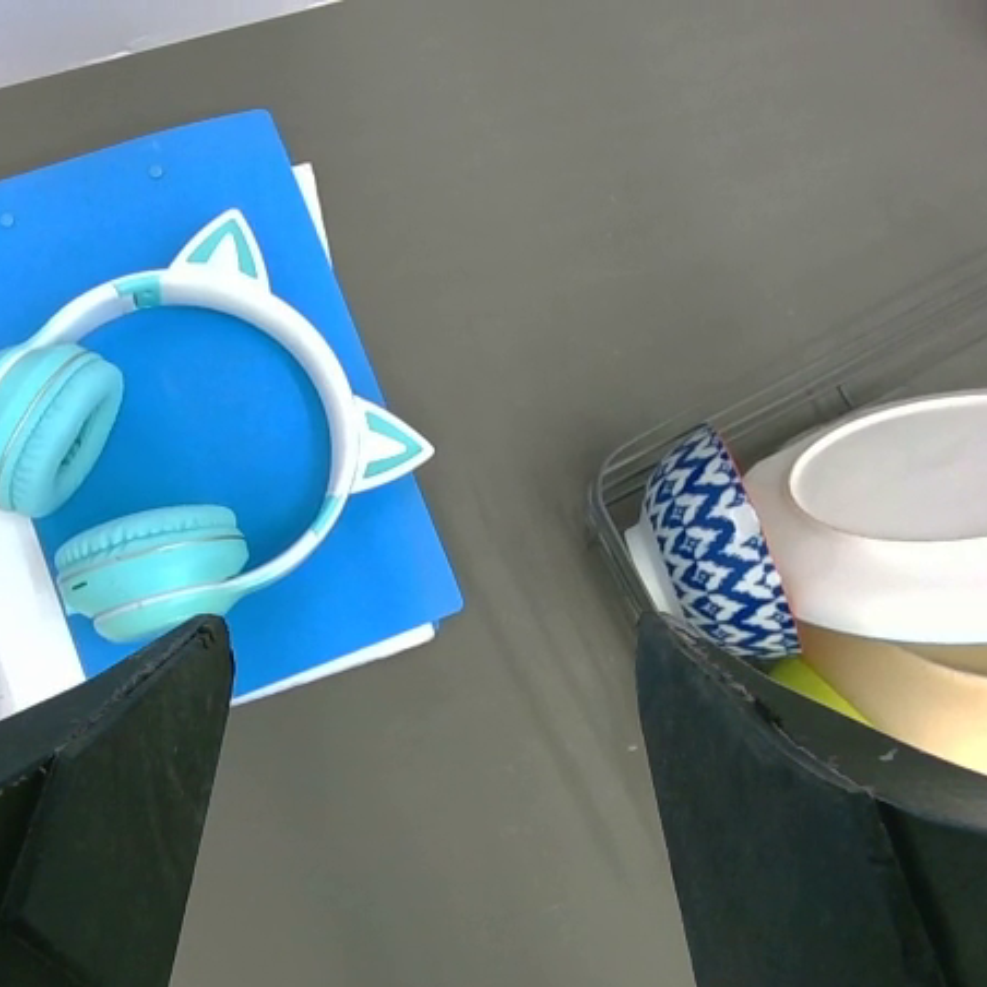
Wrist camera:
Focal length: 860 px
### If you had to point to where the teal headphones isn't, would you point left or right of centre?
right

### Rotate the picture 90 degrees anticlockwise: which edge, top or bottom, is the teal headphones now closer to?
bottom

